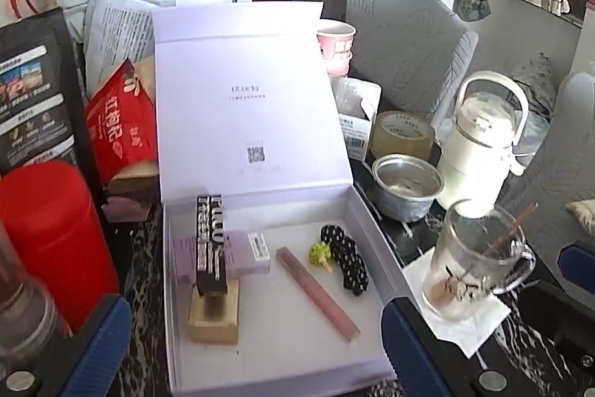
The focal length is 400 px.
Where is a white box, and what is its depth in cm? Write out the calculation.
Position in the image: (248, 127)
Opposite edges: (164, 213), (362, 202)
Span in pixels = sqrt((362 - 164)**2 + (213 - 202)**2) = 198 px
Physical span ~ 22.5 cm
Depth = focal length * physical span / span in pixels = 400 * 22.5 / 198 = 45.5 cm
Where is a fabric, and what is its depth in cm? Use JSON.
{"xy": [414, 48], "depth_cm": 75.4}
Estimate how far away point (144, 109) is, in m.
0.463
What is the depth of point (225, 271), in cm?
33.4
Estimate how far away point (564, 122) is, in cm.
52.4
